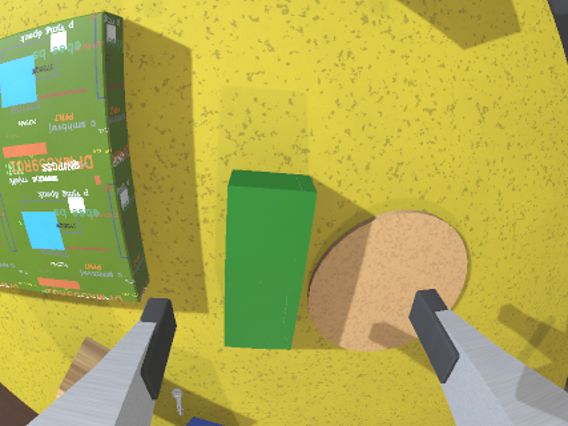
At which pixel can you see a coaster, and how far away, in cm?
(383, 278), 17.0 cm

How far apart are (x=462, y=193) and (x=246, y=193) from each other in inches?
4.47

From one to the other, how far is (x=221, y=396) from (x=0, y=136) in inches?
8.44

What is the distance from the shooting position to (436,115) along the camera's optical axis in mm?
139

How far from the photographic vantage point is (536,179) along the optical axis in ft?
0.51

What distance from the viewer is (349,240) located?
158 millimetres

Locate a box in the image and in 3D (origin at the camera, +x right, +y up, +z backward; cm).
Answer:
[39, 163], at (-10.7, 2.2, -11.5)

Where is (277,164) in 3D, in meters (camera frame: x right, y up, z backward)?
(-0.003, 0.022, -0.145)

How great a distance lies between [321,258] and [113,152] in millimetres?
110

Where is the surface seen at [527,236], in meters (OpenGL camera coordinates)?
(0.158, -0.016, -0.172)

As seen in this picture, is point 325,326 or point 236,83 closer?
point 236,83

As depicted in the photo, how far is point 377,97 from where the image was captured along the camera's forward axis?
0.14 metres

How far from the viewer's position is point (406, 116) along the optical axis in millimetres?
139

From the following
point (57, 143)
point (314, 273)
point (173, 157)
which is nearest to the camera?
point (57, 143)

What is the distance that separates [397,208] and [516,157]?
0.08m

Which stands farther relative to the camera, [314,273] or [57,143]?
[314,273]

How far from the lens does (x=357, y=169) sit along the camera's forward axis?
148 mm

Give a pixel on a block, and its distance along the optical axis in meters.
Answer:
[265, 256], 0.137 meters

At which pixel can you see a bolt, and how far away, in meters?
(177, 394), 0.199 meters

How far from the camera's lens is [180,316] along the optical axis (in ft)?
0.58

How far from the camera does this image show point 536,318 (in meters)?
0.21
